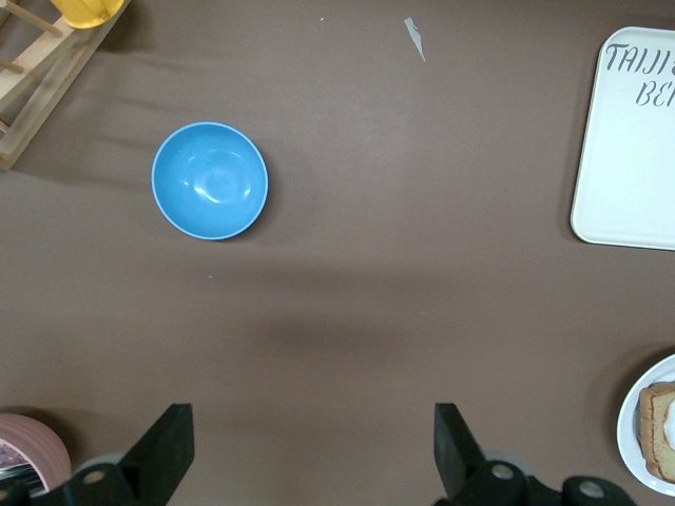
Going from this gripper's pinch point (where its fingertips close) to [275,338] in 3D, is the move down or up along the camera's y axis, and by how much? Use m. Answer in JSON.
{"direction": "down", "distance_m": 0.049}

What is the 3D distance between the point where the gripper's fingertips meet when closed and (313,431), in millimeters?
459

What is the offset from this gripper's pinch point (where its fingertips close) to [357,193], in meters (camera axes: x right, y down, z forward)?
(0.031, -0.145, 0.364)

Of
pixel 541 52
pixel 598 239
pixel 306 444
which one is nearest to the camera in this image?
pixel 541 52

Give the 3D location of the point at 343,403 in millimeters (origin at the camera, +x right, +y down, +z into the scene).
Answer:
(3, 205, 576)

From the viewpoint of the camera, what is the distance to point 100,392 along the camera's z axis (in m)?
0.570

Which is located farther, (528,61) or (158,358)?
(158,358)

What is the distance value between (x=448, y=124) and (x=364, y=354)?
12.73 inches

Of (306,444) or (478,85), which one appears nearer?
(478,85)

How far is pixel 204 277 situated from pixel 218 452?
0.259 metres

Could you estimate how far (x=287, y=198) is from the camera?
1.734ft

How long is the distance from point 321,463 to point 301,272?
0.932 feet

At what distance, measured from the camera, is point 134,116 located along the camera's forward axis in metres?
0.510

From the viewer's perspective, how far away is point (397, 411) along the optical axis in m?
0.579

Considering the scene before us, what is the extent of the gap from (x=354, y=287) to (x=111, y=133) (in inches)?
14.51

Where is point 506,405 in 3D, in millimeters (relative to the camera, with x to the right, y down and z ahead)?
(237, 211, 580)

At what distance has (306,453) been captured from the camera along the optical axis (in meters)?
0.588

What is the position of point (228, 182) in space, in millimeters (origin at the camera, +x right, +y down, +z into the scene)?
(-142, -95, 517)

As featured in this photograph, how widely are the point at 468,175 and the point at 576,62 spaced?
0.622ft

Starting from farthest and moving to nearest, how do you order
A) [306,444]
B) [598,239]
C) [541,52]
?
[306,444] → [598,239] → [541,52]

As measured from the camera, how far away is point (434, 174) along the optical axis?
1.724ft

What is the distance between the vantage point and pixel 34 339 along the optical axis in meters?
0.556

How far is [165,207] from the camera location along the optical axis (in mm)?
483

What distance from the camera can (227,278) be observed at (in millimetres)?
545

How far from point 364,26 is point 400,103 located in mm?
101

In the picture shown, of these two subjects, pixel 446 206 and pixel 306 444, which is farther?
pixel 306 444

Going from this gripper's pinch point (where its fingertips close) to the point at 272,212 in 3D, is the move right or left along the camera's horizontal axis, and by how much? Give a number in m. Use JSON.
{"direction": "left", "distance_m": 0.078}
